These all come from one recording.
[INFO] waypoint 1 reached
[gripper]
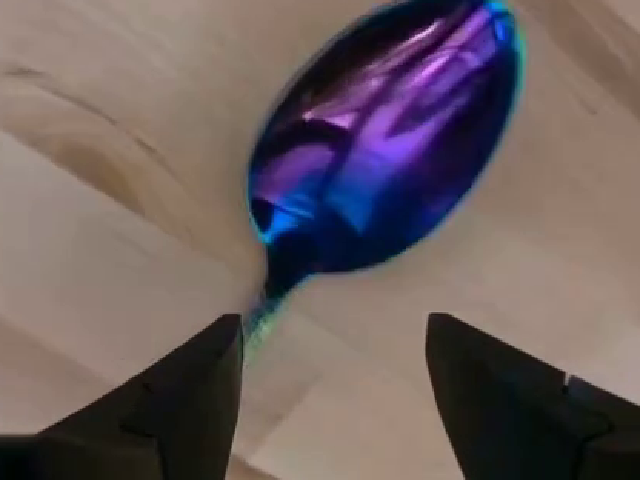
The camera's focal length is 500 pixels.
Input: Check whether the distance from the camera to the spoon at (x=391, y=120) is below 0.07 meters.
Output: No
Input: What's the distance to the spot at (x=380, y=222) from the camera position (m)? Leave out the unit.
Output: 0.103
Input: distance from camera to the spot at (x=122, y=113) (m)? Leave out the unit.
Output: 0.099
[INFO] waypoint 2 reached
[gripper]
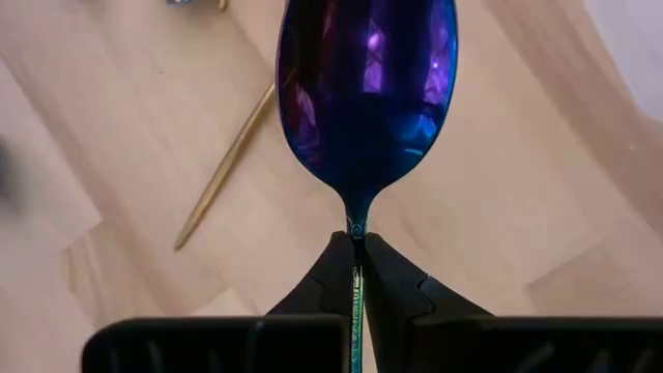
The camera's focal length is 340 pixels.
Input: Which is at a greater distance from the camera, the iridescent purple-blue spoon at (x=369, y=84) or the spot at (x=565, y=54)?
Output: spot at (x=565, y=54)
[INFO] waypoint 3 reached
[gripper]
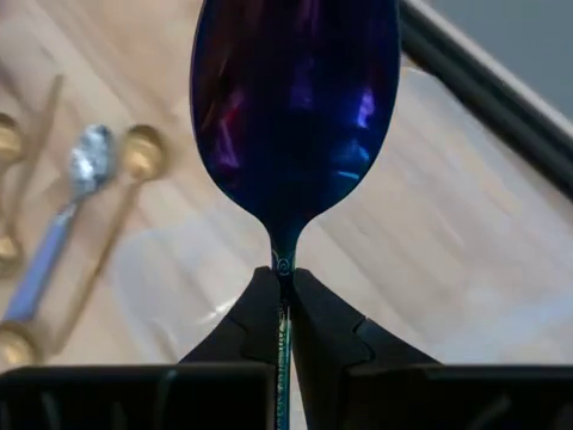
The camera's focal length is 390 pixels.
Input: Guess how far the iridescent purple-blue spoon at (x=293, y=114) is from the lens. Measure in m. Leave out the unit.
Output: 0.084
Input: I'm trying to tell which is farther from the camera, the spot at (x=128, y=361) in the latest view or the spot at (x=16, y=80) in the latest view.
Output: spot at (x=16, y=80) in the latest view
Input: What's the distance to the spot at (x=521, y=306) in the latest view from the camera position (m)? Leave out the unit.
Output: 0.250
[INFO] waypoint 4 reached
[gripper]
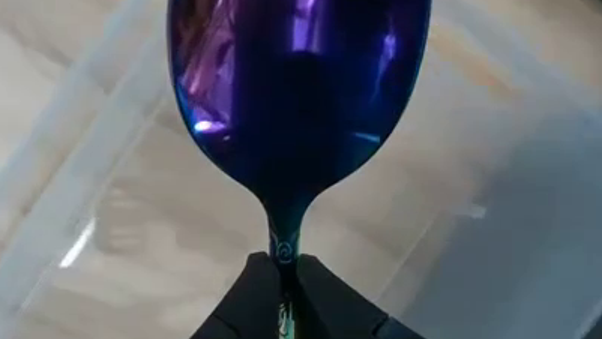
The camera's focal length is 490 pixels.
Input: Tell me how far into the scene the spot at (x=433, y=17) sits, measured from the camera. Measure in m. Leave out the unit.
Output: 0.198
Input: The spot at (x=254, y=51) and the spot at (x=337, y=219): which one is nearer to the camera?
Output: spot at (x=254, y=51)
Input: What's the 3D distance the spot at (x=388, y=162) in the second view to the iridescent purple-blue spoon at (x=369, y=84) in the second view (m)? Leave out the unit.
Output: 0.021
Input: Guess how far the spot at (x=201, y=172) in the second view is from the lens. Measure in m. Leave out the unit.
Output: 0.193
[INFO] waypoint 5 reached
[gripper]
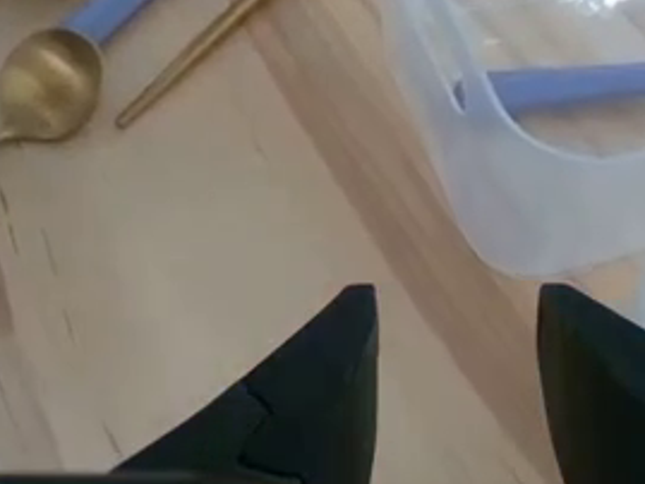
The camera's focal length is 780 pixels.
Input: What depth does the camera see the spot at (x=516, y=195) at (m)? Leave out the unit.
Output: 0.263
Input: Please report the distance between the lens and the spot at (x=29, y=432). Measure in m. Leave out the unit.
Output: 0.228
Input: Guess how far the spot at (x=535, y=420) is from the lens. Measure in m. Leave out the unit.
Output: 0.227
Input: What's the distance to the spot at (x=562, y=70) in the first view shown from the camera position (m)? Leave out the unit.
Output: 0.104
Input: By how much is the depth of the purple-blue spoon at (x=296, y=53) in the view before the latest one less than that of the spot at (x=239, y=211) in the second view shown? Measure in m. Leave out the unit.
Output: 0.109
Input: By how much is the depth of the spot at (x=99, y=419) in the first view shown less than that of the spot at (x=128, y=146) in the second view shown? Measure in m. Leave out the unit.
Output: 0.140
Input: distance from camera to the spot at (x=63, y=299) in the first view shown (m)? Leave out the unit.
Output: 0.111
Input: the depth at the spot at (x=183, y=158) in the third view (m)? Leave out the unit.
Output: 0.284
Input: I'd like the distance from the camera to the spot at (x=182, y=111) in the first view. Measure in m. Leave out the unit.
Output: 0.100
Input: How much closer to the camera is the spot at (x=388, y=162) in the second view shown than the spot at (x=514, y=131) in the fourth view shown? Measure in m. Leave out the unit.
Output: 0.121
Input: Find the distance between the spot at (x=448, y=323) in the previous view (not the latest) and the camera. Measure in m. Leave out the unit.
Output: 0.211
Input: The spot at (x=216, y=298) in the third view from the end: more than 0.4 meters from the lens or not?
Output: No
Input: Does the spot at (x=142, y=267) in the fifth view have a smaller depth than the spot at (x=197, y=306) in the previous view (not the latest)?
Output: No
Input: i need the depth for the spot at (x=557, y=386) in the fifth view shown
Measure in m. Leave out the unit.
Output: 0.097
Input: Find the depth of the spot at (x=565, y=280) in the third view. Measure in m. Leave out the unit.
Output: 0.252
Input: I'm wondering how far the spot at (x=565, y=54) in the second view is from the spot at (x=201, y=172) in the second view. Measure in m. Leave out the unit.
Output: 0.201
